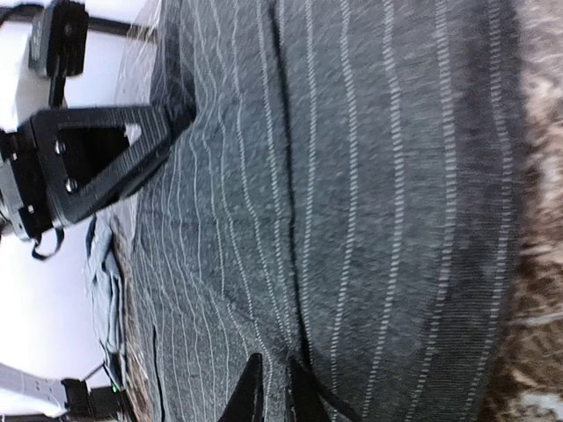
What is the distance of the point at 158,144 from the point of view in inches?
5.41

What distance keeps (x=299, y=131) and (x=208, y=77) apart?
0.067 m

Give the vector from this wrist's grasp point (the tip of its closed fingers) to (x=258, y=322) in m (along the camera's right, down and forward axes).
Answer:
(-0.006, -0.014, 0.005)

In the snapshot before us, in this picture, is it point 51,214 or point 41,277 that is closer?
point 51,214

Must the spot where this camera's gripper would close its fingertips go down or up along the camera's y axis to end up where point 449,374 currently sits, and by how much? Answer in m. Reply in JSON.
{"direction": "up", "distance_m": 0.018}

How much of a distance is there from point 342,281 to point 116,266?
396 millimetres

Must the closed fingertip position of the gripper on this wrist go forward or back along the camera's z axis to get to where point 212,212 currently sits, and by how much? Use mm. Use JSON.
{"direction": "forward", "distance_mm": 22}

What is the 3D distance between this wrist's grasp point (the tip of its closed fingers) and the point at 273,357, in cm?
0.3

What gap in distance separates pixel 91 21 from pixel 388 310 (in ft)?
2.416

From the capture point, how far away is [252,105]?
94 millimetres

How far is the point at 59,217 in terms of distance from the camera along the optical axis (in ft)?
0.447

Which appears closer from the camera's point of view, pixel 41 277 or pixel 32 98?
pixel 32 98

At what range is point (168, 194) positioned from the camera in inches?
6.19

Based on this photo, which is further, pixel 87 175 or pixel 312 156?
pixel 87 175

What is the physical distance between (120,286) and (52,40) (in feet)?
1.055

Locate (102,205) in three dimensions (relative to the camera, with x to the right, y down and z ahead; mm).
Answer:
(-101, -4, 158)

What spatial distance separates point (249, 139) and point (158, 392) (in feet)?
0.762

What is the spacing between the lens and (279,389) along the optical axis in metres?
0.089

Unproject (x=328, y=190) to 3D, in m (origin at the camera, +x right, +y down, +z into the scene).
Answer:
(0.014, -0.005, 0.073)

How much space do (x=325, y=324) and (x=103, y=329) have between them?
466mm

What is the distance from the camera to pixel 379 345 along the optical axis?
6.2 centimetres

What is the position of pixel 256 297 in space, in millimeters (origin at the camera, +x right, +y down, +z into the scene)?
(-6, 29, 98)

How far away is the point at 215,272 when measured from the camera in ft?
0.383

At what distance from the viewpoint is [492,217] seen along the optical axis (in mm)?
49

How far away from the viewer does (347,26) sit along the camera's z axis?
65mm

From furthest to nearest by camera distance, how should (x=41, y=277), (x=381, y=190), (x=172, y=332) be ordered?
(x=41, y=277) > (x=172, y=332) > (x=381, y=190)

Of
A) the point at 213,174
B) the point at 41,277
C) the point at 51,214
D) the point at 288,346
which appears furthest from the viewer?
the point at 41,277
